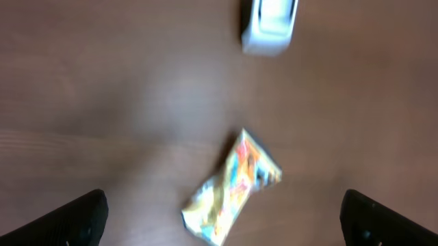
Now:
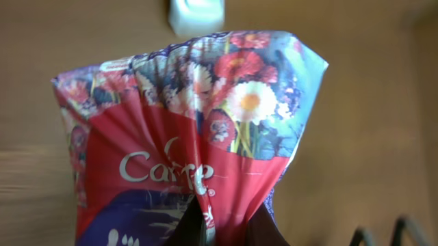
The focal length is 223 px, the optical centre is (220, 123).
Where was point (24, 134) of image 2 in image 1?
[102, 121]
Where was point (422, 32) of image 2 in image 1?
out of view
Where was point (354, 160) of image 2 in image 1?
[395, 173]
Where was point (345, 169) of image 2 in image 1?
[384, 181]
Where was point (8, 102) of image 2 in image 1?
[91, 92]
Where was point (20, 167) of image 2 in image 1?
[98, 150]
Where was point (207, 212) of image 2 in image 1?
moved
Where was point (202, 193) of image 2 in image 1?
moved
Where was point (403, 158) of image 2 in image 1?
out of view
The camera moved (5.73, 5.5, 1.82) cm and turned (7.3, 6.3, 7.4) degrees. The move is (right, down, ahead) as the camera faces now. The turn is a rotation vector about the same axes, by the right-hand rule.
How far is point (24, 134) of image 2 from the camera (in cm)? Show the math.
Same point in image 1: (102, 121)
Lens distortion: small
Without the rotation = (102, 121) rotated by (-7.3, -6.3, -7.4) degrees = (70, 169)
Parallax in x = 70 − 24 = 46 px
Pixels from centre = 70 − 220 = -150 px
Depth = (focal length × move right − pixels from centre × move ahead) / parallax = (223 × 5.73 − (-150) × 1.82) / 46 = (1277.79 − (-273)) / 46 = 1550.79 / 46 = 33.7 cm
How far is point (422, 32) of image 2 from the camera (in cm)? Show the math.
Same point in image 1: out of view, so can't triangulate
Estimated depth ≈ 75.8 cm
